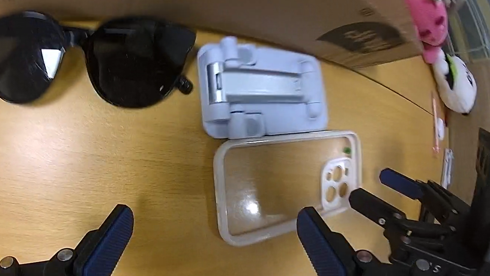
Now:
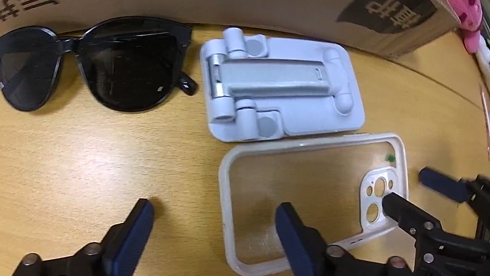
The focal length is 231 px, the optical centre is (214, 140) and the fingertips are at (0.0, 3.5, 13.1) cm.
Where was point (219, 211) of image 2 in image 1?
[213, 195]
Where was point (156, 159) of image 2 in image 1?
[155, 152]
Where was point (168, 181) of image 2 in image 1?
[166, 172]
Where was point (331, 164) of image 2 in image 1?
[299, 155]
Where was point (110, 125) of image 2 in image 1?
[111, 120]
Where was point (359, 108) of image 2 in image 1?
[325, 112]
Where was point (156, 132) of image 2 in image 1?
[155, 127]
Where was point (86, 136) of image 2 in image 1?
[85, 130]
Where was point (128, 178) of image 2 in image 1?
[129, 170]
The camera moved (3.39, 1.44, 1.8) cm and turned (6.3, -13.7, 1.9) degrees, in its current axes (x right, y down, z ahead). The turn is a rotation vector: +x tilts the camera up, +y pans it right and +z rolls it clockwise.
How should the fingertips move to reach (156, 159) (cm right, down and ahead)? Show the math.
Match in image 1: (155, 152)
Lens distortion: small
With the camera's turn undone = (155, 152) rotated by (-6.3, 13.7, -1.9) degrees = (212, 178)
Parallax in x = 212 - 156 = 56 px
Pixels from centre = 212 - 214 = -2 px
Depth = (focal length * move right - pixels from centre * move ahead) / parallax = (231 * 3.39 - (-2) * 1.8) / 56 = (783.09 - (-3.6)) / 56 = 786.69 / 56 = 14.0 cm
Right of the camera = (x - centre x) * depth / focal length = (156 - 214) * 14.0 / 231 = -3.5 cm
Down from the camera = (y - centre y) * depth / focal length = (159 - 140) * 14.0 / 231 = 1.2 cm
From the fingertips = (right, down, depth) - fingertips = (-3.5, 1.2, 14.0) - (0.0, 3.5, 13.1) = (-3.5, -2.3, 0.9) cm
Would the fingertips close on that exact spot? no
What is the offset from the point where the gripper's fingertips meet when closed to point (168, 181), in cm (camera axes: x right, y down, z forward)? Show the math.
Match in image 1: (166, 172)
Lens distortion: small
With the camera's turn undone = (166, 172) rotated by (-6.3, 13.7, -1.9) degrees = (223, 198)
Parallax in x = 223 - 168 = 55 px
Pixels from centre = 223 - 214 = 9 px
Depth = (focal length * move right - pixels from centre * move ahead) / parallax = (231 * 3.39 - 9 * 1.8) / 55 = (783.09 - 16.2) / 55 = 766.89 / 55 = 13.9 cm
Right of the camera = (x - centre x) * depth / focal length = (168 - 214) * 13.9 / 231 = -2.8 cm
Down from the camera = (y - centre y) * depth / focal length = (181 - 140) * 13.9 / 231 = 2.5 cm
From the fingertips = (right, down, depth) - fingertips = (-2.8, 2.5, 13.9) - (0.0, 3.5, 13.1) = (-2.8, -1.0, 0.8) cm
Would the fingertips close on that exact spot? maybe
